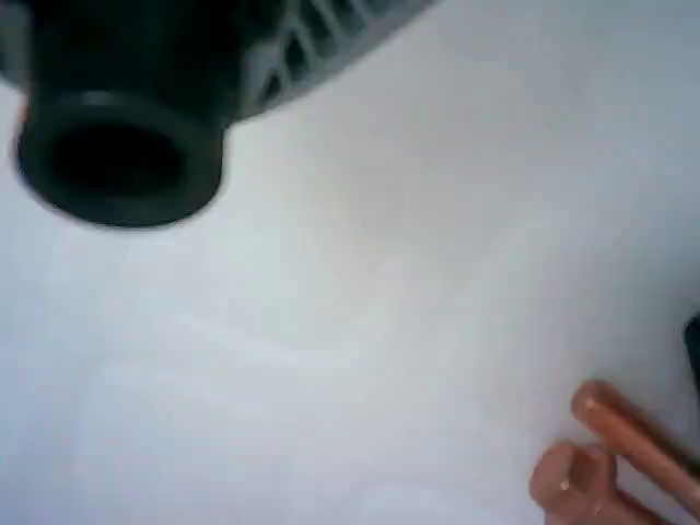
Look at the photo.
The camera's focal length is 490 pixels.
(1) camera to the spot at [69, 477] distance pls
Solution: About 165 mm
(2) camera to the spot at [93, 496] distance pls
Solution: About 165 mm
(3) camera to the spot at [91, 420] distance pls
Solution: About 175 mm
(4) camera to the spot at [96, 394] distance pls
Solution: About 180 mm
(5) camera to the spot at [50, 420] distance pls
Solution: About 172 mm
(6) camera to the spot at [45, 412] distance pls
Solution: About 173 mm
